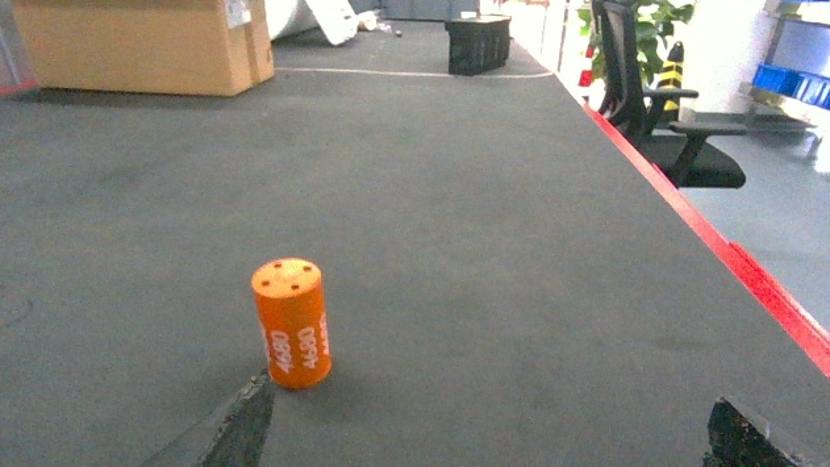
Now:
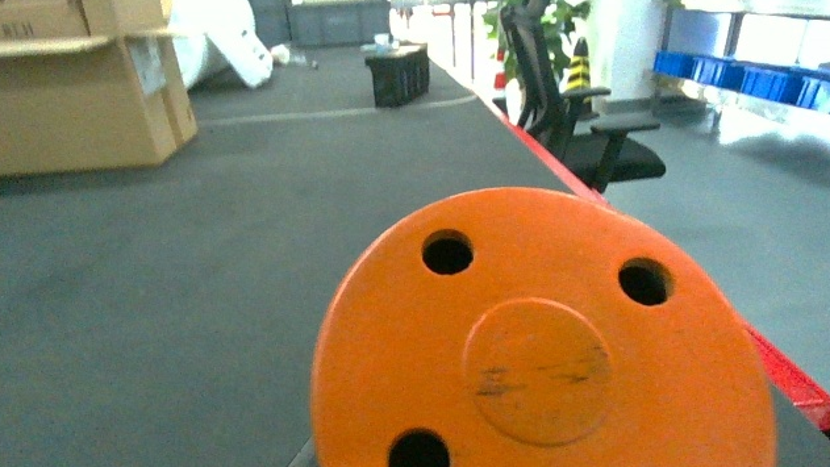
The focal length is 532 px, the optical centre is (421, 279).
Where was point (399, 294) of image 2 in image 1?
moved
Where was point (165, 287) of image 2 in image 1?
[214, 190]
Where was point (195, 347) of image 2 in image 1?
[229, 240]
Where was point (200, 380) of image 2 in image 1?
[227, 265]
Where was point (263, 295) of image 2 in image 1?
[302, 208]
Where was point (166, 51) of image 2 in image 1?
out of view
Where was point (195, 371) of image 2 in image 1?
[224, 258]
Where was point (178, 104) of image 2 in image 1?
[259, 43]
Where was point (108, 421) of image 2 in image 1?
[137, 284]
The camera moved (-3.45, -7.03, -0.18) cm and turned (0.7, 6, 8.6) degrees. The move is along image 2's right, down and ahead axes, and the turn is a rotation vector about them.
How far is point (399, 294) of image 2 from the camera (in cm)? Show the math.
In image 1: it moved, so can't triangulate
Estimated depth ≈ 8.2 cm
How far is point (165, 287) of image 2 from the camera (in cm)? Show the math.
In image 1: (214, 190)
Lens distortion: small
Corrected for the turn = (214, 190) rotated by (-0.7, -6, -8.6) degrees = (136, 230)
Shift in y = 230 − 287 = -57 px
Pixels from centre = 230 − 279 = -49 px
Depth = (focal length × move down − pixels from centre × move ahead) ÷ shift = (532 × (-7.03) − (-49) × (-0.18)) ÷ (-57) = (-3739.96 − 8.82) ÷ (-57) = -3748.78 ÷ (-57) = 65.8 cm
